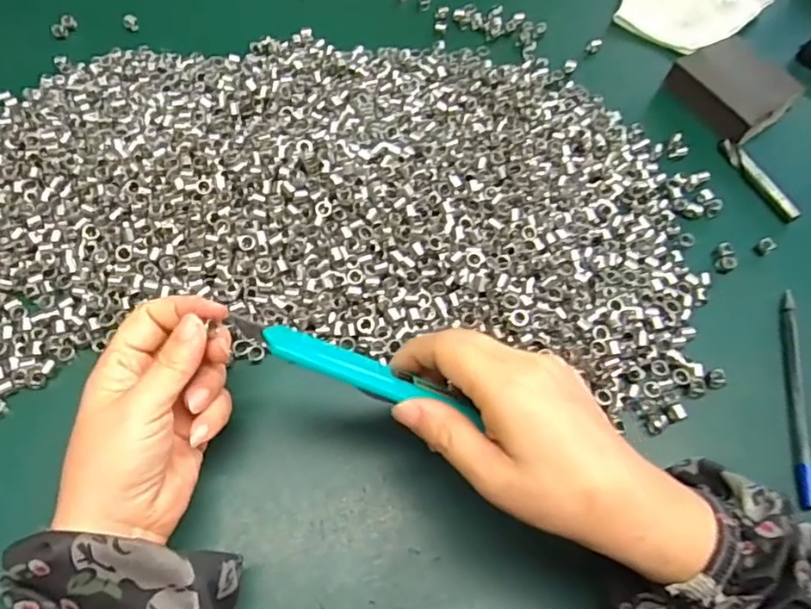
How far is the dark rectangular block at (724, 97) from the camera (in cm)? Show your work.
Opposite edges: (694, 51), (774, 123)
Actual span ≈ 8.5 cm
Span in pixels = √((774 − 694)² + (123 − 51)²) = 108 px
Focal length ≈ 600 px
Depth = focal length × actual span ÷ span in pixels = 600 × 8.5 ÷ 108 = 47.2 cm
